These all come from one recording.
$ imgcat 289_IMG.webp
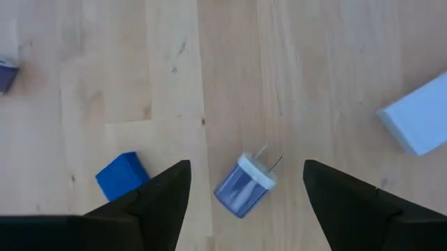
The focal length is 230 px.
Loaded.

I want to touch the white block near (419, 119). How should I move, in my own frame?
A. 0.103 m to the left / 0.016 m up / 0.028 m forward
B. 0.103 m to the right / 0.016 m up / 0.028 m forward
B. 0.103 m to the right / 0.016 m up / 0.028 m forward
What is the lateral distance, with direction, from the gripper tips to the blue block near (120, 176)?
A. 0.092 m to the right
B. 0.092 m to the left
B. 0.092 m to the left
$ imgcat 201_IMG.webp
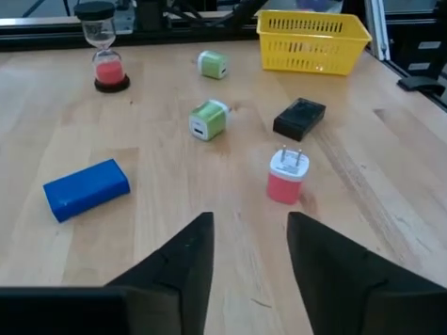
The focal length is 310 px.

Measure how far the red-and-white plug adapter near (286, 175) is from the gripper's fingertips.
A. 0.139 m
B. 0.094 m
A. 0.139 m
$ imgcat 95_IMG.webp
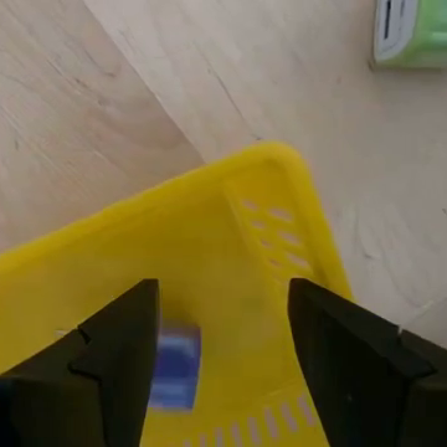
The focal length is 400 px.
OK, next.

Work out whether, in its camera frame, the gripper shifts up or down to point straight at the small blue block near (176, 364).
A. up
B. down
B. down
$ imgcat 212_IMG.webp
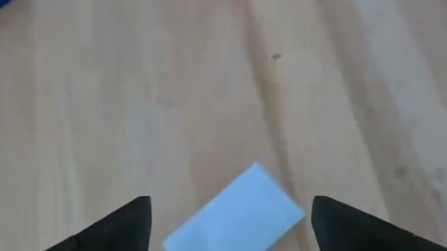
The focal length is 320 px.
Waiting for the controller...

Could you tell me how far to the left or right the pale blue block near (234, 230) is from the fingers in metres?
0.005 m to the right
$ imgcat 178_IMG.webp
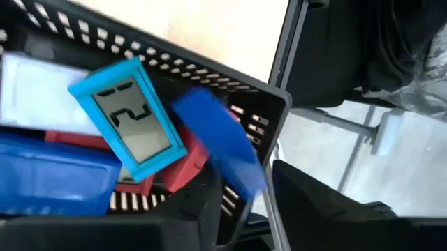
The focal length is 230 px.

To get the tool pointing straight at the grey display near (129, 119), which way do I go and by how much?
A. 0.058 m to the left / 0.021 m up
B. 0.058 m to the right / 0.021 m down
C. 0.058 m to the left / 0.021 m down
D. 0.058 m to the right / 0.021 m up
A. 0.058 m to the left / 0.021 m up
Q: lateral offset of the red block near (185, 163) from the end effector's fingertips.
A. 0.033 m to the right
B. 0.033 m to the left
B. 0.033 m to the left
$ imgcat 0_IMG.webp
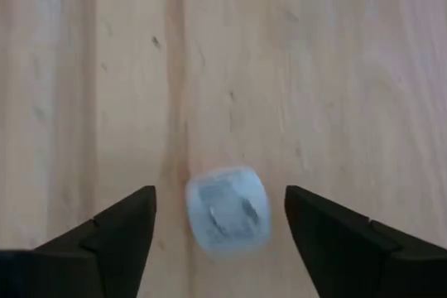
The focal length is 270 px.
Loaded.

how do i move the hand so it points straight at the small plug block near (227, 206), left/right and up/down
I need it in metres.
0.002 m to the right / 0.001 m down
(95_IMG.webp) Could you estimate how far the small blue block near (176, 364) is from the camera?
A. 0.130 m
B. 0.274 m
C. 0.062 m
A. 0.130 m
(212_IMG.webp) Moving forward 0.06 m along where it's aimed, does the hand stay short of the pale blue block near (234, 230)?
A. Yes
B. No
B. No
